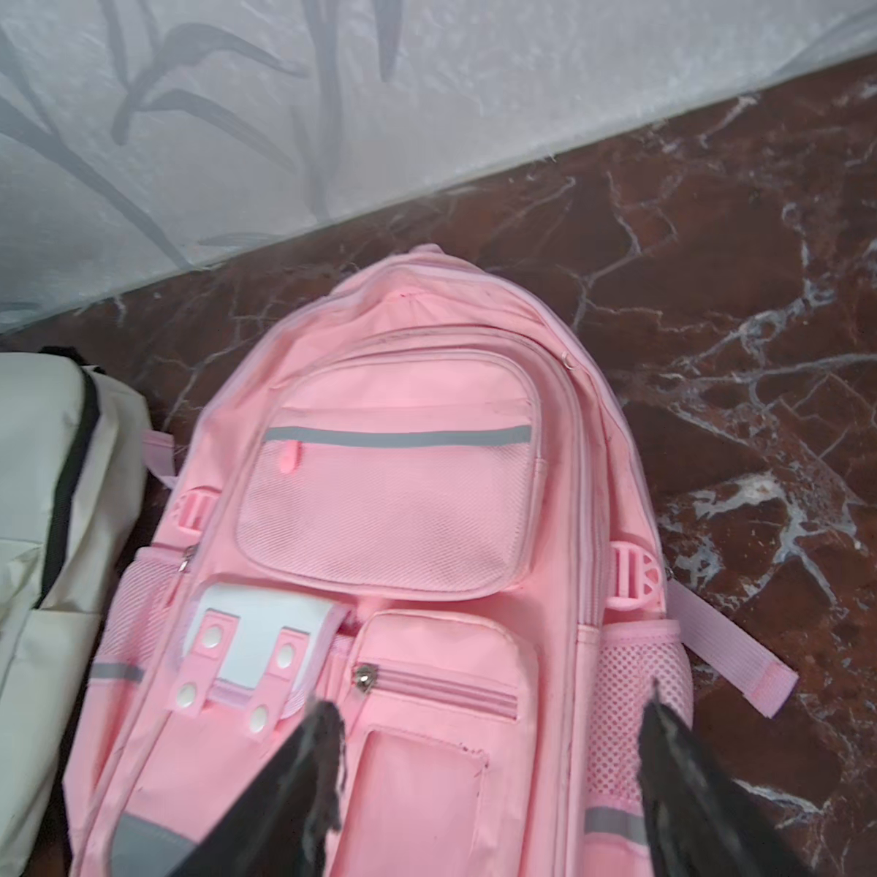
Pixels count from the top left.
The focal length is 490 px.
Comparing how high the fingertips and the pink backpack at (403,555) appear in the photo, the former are lower.
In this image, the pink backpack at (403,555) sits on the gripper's left.
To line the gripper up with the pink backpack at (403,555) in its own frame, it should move 5.2 centimetres left and 10.2 centimetres down.
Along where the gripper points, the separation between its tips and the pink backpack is 17.5 centimetres.
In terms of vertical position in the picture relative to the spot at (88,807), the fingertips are further up.
